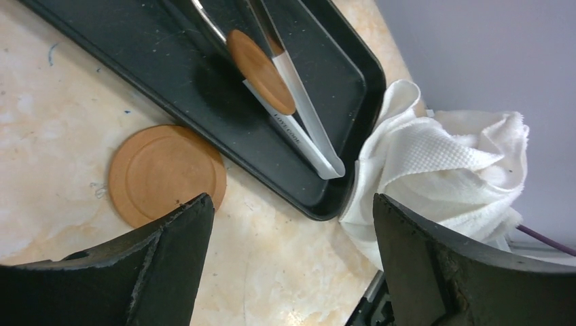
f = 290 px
Could you work out the distance between pixel [185, 74] and pixel [227, 118], in cm? Reply in plain English.
In the real scene, pixel [185, 74] and pixel [227, 118] are separated by 5.3 cm, point to point.
Is pixel [185, 74] nearer to the camera than pixel [96, 61], or the other way round? Reply in plain English.
Checking pixel [96, 61] against pixel [185, 74], the one with less depth is pixel [96, 61].
how far pixel [375, 168] from pixel [276, 240]
(in cm) Reply in plain English.
The distance from pixel [375, 168] to pixel [276, 240] is 14.3 cm.
Is pixel [375, 168] at a shallower depth than pixel [531, 283]? Write 1 for yes and 0 for no.
0
Depth-wise, which is further back, pixel [227, 118] or pixel [485, 85]? Reply in plain English.
Looking at pixel [227, 118] and pixel [485, 85], the one further back is pixel [485, 85].
Tell me the distance from the camera to pixel [276, 240]. (in cm) Reply in plain English.
The depth of pixel [276, 240] is 29.1 cm.
Could you work out the distance between pixel [96, 61] and pixel [531, 283], in cm? Reply in plain English.
Between pixel [96, 61] and pixel [531, 283], the distance is 27.0 cm.
